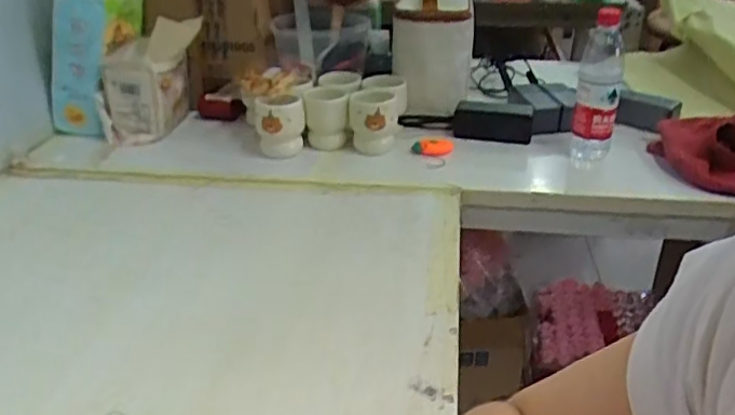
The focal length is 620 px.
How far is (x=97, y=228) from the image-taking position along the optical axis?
807 mm

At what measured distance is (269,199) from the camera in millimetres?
861

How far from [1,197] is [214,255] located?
0.406 m

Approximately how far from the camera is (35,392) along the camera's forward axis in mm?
547

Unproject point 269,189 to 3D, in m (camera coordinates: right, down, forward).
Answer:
(-0.141, -0.026, 0.898)

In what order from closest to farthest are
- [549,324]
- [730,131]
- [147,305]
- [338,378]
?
1. [338,378]
2. [147,305]
3. [730,131]
4. [549,324]

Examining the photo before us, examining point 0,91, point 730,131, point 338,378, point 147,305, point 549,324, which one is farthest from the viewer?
point 549,324

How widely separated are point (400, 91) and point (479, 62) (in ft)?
1.016

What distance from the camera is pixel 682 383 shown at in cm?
25.5

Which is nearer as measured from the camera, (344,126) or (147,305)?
(147,305)

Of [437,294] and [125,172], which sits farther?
[125,172]

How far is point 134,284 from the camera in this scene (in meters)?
0.694

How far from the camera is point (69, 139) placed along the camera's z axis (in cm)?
106.3

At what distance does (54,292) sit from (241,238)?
21.1cm

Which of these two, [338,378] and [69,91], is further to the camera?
[69,91]

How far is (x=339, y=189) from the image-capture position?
2.935 ft

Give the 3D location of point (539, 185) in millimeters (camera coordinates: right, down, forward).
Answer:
(261, -34, 943)

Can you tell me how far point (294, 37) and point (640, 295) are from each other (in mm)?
980

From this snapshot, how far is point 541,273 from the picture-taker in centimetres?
157.3

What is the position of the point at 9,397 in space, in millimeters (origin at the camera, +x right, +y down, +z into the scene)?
(-309, 163, 540)

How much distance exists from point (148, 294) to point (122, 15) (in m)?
0.624

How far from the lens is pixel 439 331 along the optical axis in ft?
2.018

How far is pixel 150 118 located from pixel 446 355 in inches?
27.51
